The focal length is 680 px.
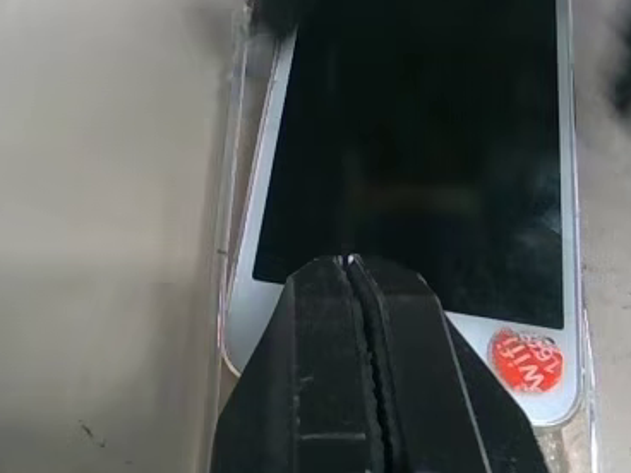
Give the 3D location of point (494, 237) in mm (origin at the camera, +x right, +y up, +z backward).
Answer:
(30, 0, -114)

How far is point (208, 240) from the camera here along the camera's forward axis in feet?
0.393

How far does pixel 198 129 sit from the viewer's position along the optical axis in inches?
5.13

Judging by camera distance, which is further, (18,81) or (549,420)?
(18,81)

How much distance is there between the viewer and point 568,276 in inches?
4.45

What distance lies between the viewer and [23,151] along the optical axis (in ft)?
0.410

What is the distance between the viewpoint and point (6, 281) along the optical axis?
113 millimetres

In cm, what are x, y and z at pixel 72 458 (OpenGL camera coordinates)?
(-3.7, -3.4, -10.1)

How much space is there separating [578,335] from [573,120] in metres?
0.043

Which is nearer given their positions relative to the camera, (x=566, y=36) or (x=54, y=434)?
(x=54, y=434)

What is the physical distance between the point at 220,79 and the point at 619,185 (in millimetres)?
81

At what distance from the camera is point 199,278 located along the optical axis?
0.384ft

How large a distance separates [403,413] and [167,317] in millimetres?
60

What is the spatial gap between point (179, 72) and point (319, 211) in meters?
0.047

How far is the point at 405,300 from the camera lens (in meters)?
0.077

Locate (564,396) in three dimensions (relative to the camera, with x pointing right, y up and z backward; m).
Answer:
(0.038, -0.025, -0.104)

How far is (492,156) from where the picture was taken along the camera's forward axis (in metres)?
0.122

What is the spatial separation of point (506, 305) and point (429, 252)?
0.015 m

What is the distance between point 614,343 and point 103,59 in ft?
0.364

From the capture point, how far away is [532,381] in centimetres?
10.4

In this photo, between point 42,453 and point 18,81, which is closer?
point 42,453
